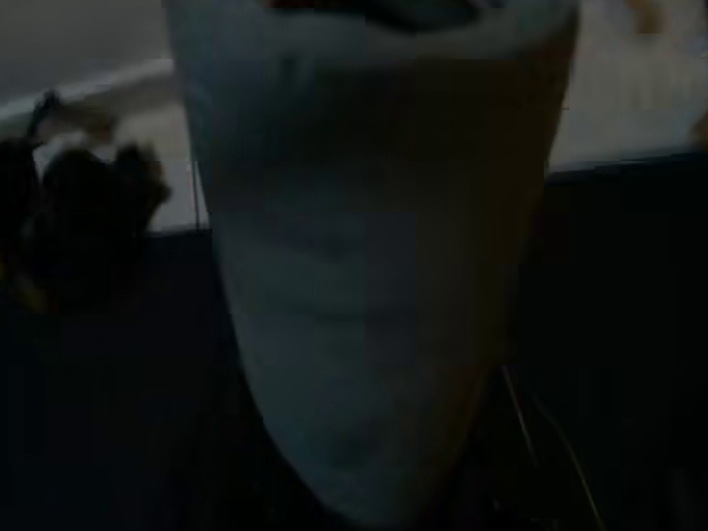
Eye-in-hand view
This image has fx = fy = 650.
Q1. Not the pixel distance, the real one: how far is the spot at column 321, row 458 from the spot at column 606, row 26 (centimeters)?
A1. Just about 71.3 cm.

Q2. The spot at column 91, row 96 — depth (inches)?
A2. That's 30.4 in.

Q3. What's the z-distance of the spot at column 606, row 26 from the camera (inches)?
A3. Approximately 26.3 in.

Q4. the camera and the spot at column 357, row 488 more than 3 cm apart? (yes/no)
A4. Yes

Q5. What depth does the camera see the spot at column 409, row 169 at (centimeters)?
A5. Estimated at 5.1 cm.

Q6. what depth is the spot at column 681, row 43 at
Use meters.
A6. Depth: 0.652 m.

